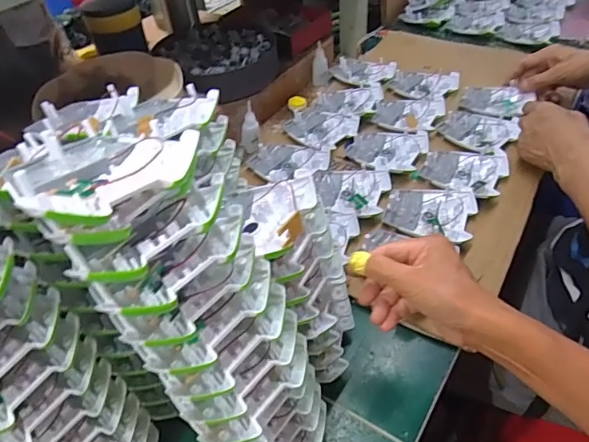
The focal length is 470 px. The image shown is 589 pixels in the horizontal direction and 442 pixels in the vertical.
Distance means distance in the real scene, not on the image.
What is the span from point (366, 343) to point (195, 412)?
0.763ft

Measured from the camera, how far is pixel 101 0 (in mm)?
776

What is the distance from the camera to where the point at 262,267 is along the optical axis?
337 mm

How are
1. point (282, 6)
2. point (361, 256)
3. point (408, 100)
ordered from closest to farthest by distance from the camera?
1. point (361, 256)
2. point (408, 100)
3. point (282, 6)

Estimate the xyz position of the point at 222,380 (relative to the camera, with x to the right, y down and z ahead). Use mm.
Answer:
(-49, 108, 318)

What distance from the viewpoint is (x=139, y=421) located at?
16.29 inches

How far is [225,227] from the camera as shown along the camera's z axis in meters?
0.319

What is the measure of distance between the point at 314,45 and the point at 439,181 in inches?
15.16

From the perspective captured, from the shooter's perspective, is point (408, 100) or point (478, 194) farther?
point (408, 100)

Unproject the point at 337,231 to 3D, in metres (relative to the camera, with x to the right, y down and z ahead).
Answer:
(0.054, 0.014, 0.598)

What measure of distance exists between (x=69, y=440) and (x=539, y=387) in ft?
1.184

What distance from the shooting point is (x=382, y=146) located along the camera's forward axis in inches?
28.66

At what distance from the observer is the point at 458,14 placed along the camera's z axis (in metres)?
1.082

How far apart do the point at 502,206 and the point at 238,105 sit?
0.422 meters

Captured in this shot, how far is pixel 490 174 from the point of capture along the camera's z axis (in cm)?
66.1

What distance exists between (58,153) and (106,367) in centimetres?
17.2

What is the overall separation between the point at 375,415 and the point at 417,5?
0.960m

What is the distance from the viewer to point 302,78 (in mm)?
887

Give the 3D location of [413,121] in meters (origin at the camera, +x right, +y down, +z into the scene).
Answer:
(0.192, -0.161, 0.763)

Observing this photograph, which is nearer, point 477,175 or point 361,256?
point 361,256

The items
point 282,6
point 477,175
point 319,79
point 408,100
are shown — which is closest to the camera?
point 477,175

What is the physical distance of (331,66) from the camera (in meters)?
0.921

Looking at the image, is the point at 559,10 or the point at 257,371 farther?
the point at 559,10
